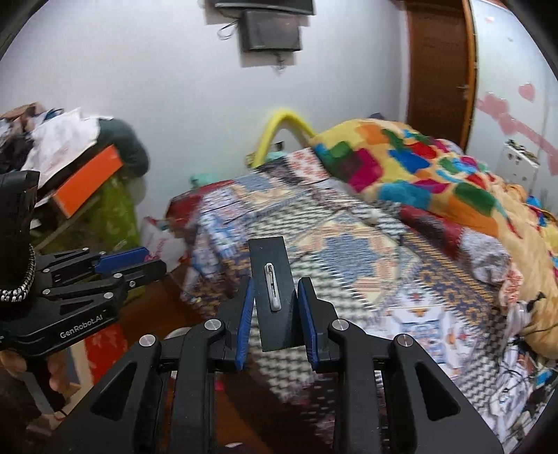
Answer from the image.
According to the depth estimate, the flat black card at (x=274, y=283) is 4.8 inches from the camera.
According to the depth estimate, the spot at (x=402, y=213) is 21.1 inches from the camera.
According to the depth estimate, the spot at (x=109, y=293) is 4.2 inches from the camera.
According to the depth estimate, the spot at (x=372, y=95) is 68.0 inches from the camera.
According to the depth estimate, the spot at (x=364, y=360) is 2.2 inches from the camera.
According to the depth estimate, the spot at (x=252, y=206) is 21.7 inches from the camera.
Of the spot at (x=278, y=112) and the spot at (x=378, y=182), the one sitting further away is the spot at (x=278, y=112).
